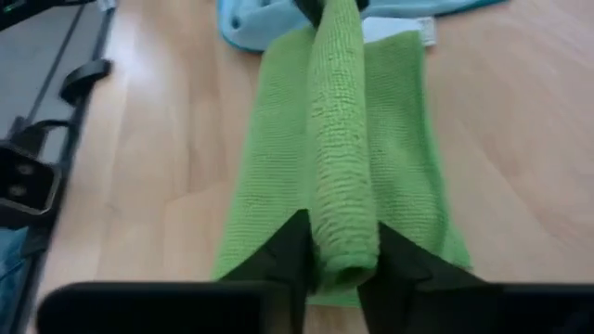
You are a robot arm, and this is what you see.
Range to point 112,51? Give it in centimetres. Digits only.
34.0
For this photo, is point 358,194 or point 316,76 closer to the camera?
point 358,194
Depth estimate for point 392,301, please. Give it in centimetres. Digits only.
6.9
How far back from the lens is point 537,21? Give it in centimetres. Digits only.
18.6
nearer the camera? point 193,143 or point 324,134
point 324,134
